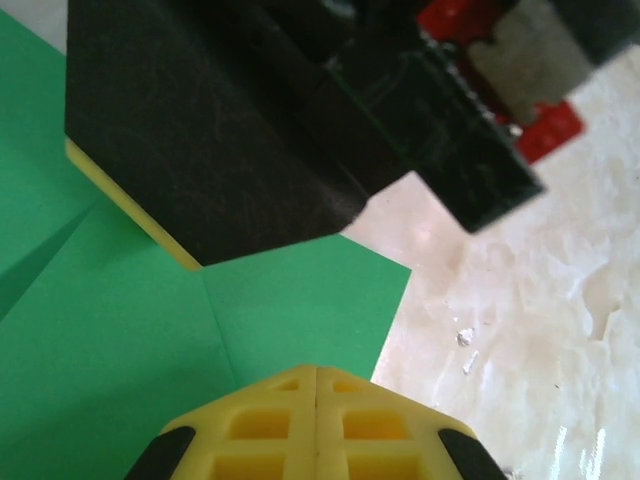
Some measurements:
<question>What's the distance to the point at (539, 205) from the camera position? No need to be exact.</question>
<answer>20 cm</answer>
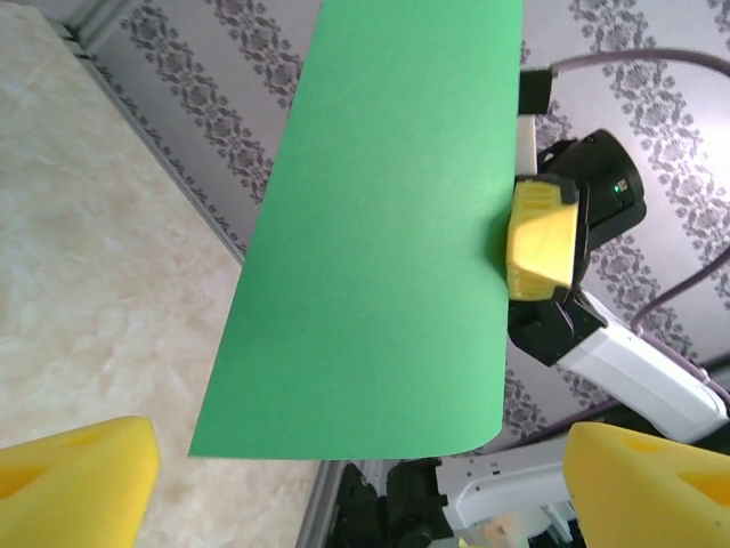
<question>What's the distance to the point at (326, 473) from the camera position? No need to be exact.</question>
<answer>59 cm</answer>
